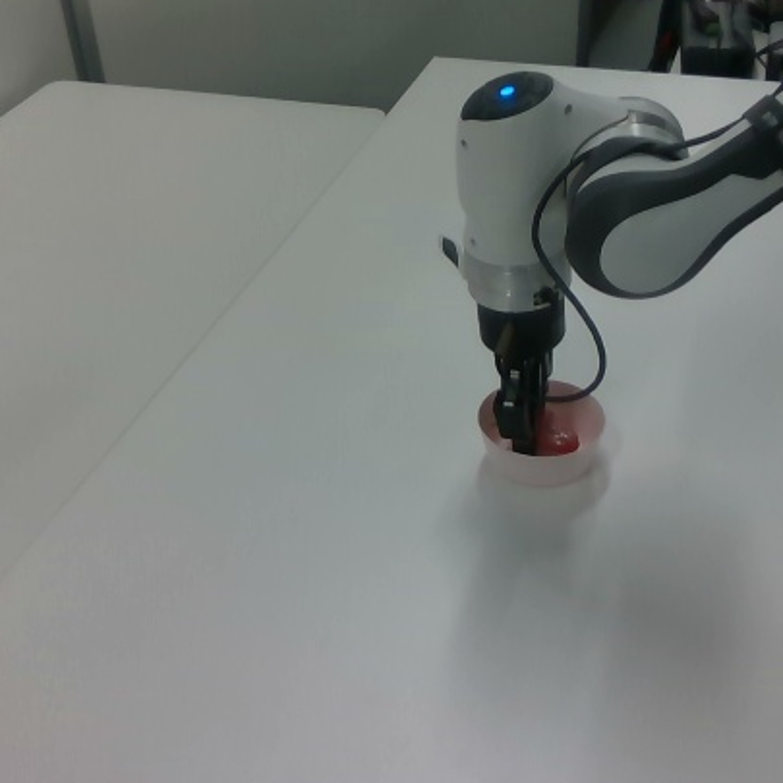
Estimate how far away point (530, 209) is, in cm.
89.2
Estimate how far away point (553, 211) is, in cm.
90.8
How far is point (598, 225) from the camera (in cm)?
81.3
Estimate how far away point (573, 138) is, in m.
0.879
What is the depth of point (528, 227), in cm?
90.5
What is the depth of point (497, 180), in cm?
87.8
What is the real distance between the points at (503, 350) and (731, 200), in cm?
25.7
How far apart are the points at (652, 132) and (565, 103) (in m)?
0.067
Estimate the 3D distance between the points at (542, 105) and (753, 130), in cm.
15.1
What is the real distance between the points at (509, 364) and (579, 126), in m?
0.219
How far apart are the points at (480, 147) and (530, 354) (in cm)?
20.1
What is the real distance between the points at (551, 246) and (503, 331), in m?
0.092
